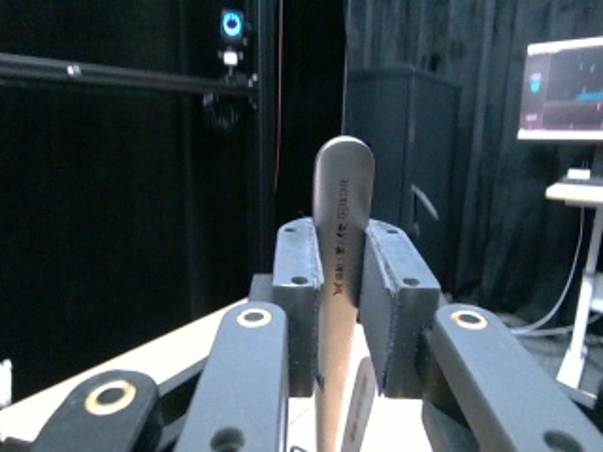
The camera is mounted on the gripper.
Comparing the surface at (151, 358) and the surface at (602, 104), the smaller distance from the camera belongs to the surface at (151, 358).
Of the pair the surface at (193, 191) and the surface at (70, 371), the one farther out is the surface at (193, 191).
The surface at (594, 266) sits 4.9 ft from the camera.
In camera coordinates, the surface at (357, 44) has a depth of 7.5 ft.
The distance between the camera and the surface at (110, 330) comes out to 4.2 ft.
